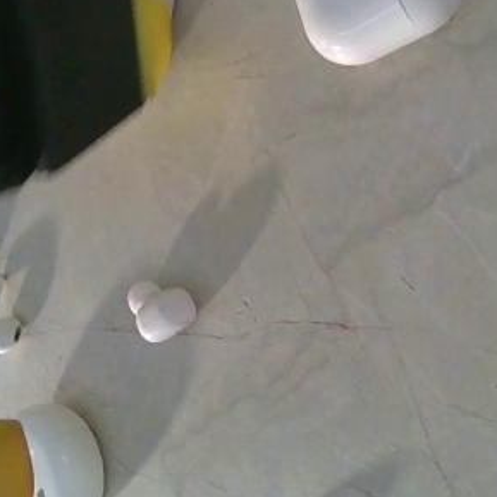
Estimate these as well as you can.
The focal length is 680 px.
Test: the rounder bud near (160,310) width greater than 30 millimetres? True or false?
false
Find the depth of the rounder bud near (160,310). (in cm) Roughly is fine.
about 22 centimetres
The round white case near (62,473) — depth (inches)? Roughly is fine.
about 9 inches
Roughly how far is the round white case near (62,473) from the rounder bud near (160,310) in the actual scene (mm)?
about 74 millimetres
